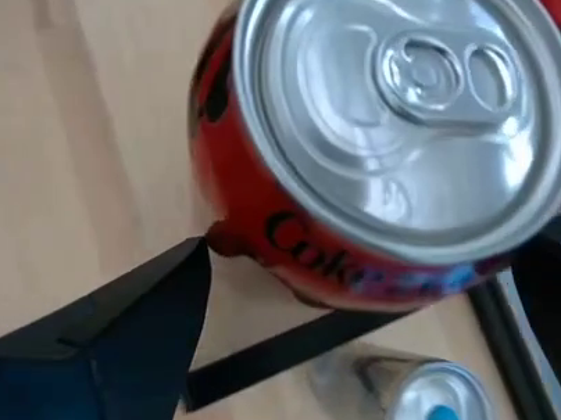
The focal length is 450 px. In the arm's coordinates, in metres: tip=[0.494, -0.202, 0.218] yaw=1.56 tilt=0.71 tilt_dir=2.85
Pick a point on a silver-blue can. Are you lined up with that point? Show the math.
Silver-blue can: pixel (424, 404)
Going straight down, the gripper lands at: (361, 262)
Offset right in the image ≈ 0.057 m
Offset up in the image ≈ -0.044 m
Image right, in the arm's axes = (cos(yaw), sin(yaw)) = (cos(1.56), sin(1.56)) = (0.011, 1.000)
Image up, in the arm's axes = (-sin(yaw), cos(yaw)) = (-1.000, 0.011)
Move = offset right · image right + offset up · image up = 0.057 · (0.011, 1.000) + (-0.044) · (-1.000, 0.011) = (0.045, 0.057) m
Target = tip + move = (0.494, -0.202) + (0.045, 0.057) = (0.539, -0.145) m
Distance to move = √(0.045² + 0.057²) = 0.073 m
Lined up (within 0.02 m)? 0.073 ≥ 0.02, so no
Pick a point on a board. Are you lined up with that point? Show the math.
Board: pixel (29, 106)
Going straight down, the gripper lands at: (361, 262)
Offset right in the image ≈ -0.166 m
Offset up in the image ≈ 0.133 m
Image right, in the arm's axes = (cos(yaw), sin(yaw)) = (cos(1.56), sin(1.56)) = (0.011, 1.000)
Image up, in the arm's axes = (-sin(yaw), cos(yaw)) = (-1.000, 0.011)
Move = offset right · image right + offset up · image up = -0.166 · (0.011, 1.000) + 0.133 · (-1.000, 0.011) = (-0.135, -0.165) m
Target = tip + move = (0.494, -0.202) + (-0.135, -0.165) = (0.359, -0.367) m
Distance to move = √((-0.135)² + (-0.165)²) = 0.213 m
Lined up (within 0.02 m)? 0.213 ≥ 0.02, so no
